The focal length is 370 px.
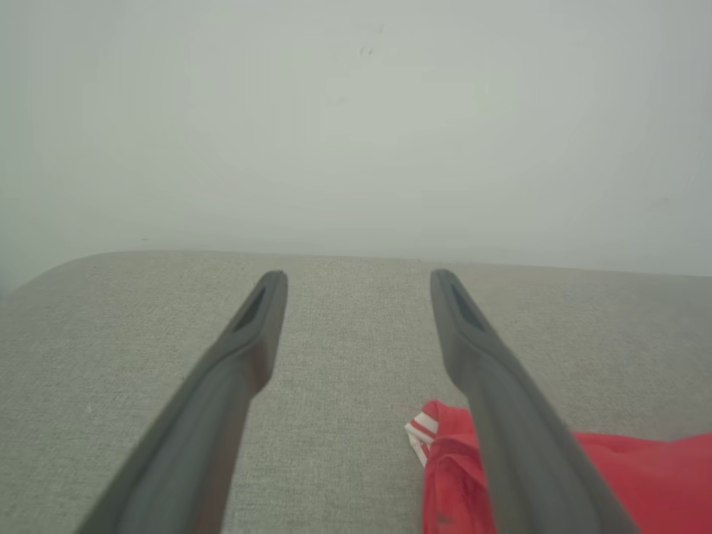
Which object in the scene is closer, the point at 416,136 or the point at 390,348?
the point at 390,348

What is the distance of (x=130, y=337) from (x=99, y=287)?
0.123 m

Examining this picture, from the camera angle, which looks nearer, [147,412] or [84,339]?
[147,412]

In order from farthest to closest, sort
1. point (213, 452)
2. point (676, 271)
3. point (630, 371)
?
point (676, 271), point (630, 371), point (213, 452)

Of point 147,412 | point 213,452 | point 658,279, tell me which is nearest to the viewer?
point 213,452

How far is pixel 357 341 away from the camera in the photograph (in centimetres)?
32.3

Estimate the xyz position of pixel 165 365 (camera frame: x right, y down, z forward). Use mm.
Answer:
(-150, 77, 294)

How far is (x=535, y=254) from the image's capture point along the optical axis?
2.164 ft

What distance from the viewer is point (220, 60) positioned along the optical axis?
1.711 feet

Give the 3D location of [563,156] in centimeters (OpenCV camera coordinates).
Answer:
(33.8, -18.1, 57.5)

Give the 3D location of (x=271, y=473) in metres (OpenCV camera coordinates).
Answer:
(-0.050, 0.122, 0.220)

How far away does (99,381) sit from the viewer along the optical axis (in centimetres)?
27.9

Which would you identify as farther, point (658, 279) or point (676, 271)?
point (676, 271)

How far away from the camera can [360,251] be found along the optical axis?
65.8 cm

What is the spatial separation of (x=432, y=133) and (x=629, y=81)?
0.311 metres

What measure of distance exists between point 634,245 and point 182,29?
83.0cm

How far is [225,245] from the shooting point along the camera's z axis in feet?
2.173

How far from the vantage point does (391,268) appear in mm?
458

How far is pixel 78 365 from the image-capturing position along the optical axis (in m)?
0.294

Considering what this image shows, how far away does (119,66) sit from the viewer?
0.528 m

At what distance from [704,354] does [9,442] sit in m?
0.559

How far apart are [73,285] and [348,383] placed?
0.341 meters

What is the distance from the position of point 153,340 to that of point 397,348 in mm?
210
